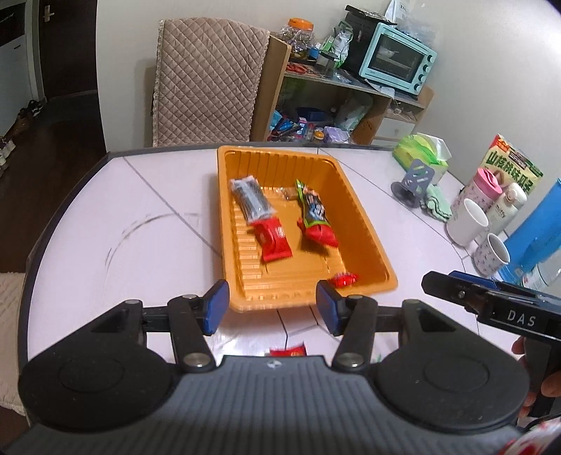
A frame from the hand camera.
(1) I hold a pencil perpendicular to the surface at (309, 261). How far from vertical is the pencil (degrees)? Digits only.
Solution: 0
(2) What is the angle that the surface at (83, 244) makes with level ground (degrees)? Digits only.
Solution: 0
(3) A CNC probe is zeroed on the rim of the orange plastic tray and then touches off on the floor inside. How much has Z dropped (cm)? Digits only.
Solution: 6.5
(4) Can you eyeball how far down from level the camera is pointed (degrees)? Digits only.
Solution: 47
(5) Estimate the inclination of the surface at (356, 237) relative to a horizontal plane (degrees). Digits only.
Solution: 77
